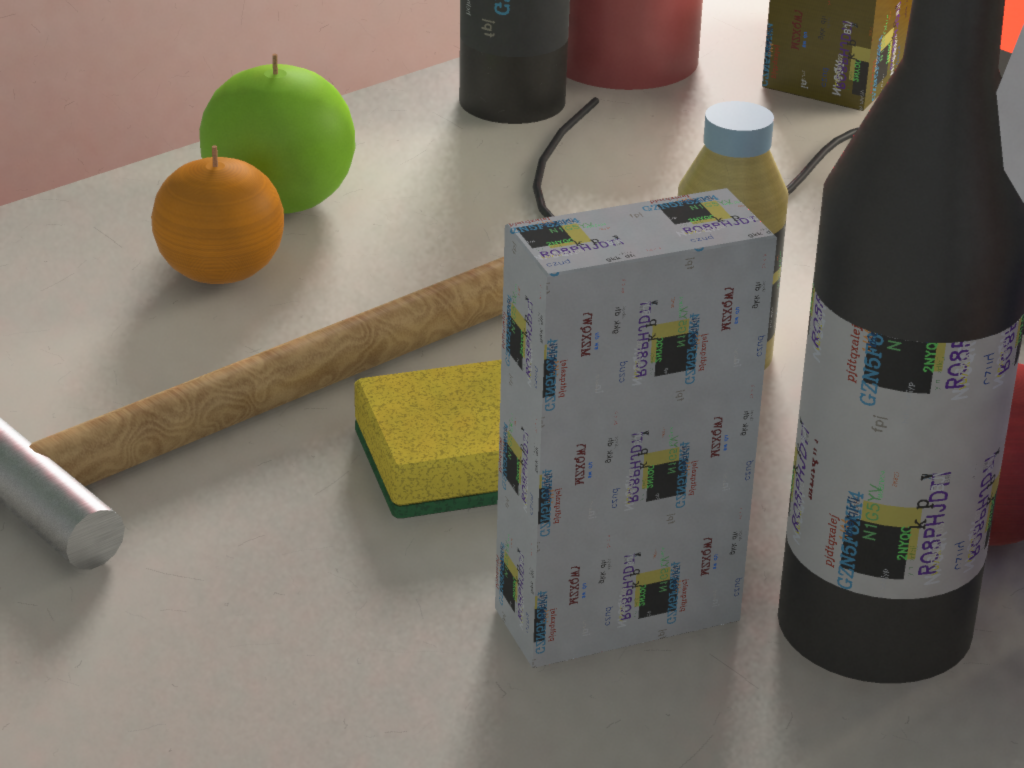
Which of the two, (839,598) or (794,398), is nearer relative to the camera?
(839,598)

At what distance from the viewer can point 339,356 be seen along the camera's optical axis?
1.03 meters

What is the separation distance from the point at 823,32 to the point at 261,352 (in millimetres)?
433

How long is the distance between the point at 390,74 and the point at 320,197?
0.46 m

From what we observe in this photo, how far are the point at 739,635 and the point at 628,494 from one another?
0.286 ft

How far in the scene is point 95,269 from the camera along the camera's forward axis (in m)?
1.13

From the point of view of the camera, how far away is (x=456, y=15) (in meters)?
1.63

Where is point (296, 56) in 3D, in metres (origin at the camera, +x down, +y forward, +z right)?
(-0.219, 1.548, -0.144)

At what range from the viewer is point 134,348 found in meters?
1.07

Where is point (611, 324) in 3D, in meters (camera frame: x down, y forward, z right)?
(-0.021, 0.807, 0.035)

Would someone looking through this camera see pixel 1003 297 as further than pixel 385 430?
No

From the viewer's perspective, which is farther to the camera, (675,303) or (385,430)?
(385,430)

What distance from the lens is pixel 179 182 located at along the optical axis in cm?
109.3

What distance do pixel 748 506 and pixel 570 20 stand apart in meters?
0.51

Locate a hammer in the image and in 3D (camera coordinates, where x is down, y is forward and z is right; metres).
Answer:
(215, 406), at (0.010, 0.992, -0.127)

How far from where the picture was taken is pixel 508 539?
2.873ft

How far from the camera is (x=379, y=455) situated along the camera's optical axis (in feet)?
3.17

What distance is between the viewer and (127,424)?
0.97 metres
